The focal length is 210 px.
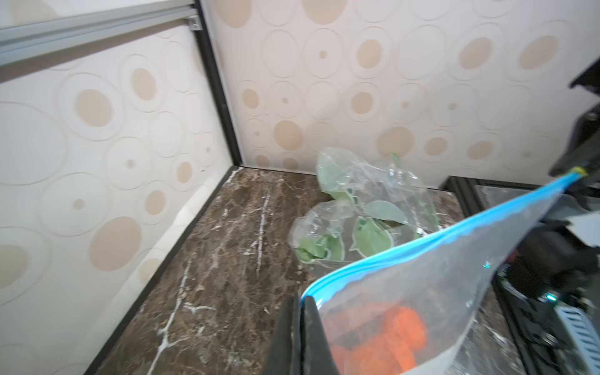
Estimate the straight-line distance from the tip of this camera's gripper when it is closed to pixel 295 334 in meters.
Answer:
0.023

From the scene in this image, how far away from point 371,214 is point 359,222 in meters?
0.049

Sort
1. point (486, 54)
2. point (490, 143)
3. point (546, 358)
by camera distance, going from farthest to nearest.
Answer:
point (490, 143) > point (486, 54) > point (546, 358)

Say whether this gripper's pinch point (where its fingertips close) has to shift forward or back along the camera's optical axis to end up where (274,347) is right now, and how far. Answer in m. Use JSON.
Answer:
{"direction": "back", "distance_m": 0.029}

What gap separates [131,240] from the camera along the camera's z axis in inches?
18.41

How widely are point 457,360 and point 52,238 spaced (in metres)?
0.690

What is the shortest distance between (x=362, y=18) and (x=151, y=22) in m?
0.440

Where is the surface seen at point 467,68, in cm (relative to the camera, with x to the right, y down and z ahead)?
(39.2, -25.5, 48.4)

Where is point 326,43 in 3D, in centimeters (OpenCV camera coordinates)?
(7.2, -33.1, 51.8)

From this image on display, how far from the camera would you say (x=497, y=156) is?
0.589m

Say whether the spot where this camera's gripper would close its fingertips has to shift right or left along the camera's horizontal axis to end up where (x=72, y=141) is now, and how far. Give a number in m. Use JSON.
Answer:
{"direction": "left", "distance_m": 0.371}

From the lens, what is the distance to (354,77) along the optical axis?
0.552m

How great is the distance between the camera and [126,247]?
1.507ft

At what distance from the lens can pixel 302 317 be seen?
3.12 inches

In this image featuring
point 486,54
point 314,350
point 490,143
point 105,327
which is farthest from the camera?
point 490,143

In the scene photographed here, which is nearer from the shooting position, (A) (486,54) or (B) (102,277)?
(B) (102,277)

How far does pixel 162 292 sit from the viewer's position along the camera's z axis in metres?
0.459

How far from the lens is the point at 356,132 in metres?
0.647

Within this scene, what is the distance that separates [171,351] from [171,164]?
386 millimetres

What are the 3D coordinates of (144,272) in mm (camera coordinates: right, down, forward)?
(-365, 190, 499)

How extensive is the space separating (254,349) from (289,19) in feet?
2.187

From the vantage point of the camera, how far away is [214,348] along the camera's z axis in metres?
0.383

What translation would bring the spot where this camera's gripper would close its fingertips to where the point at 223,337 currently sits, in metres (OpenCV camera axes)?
(-0.138, 0.214, 0.298)

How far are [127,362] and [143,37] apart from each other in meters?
0.586

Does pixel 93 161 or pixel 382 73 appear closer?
pixel 93 161

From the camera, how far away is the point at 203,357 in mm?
374

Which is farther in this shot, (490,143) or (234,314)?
(490,143)
